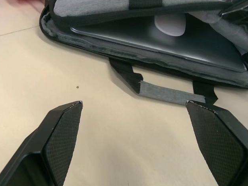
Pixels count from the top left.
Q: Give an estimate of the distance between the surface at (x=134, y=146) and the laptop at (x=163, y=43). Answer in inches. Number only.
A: 5.9
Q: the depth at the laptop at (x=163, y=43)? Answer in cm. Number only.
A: 22.4
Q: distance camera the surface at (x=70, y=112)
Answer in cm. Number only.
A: 8.1
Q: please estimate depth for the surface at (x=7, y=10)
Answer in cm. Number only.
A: 22.4
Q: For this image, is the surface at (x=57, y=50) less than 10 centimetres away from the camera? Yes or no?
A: No
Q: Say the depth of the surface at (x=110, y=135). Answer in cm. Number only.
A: 14.5
